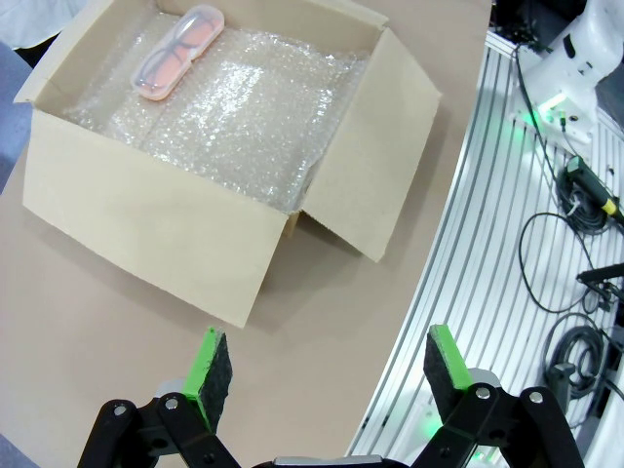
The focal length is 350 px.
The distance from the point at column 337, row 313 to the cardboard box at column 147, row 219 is 22.9 cm.
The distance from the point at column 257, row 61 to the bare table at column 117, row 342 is 40.4 cm.
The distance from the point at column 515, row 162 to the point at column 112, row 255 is 70.4 cm.
